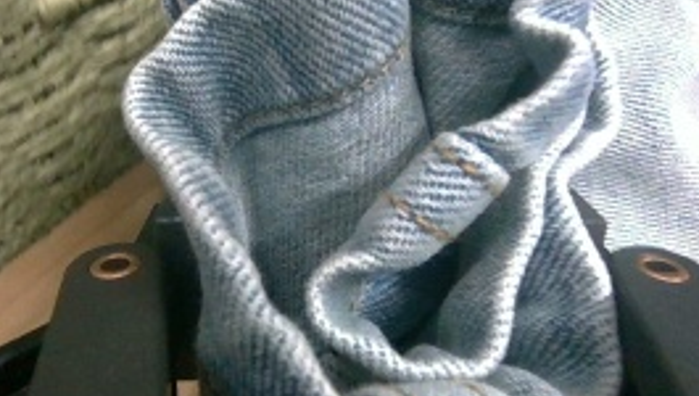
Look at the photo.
### Relative to the point at x=265, y=217, how far back does the point at x=1, y=223 sit (cm)? Return JSON.
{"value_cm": 5.5}

### Tell me the distance from the viewpoint to the point at x=178, y=46. Give it in cm. Return JSON.
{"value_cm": 6.9}

### Say how far the point at x=178, y=46 is from the point at x=273, y=122. Give it in cm. Return JSON.
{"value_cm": 1.6}

### What's the 3D distance the point at x=518, y=133 to the point at x=1, y=223 (cm)? Return JSON.
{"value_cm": 12.6}

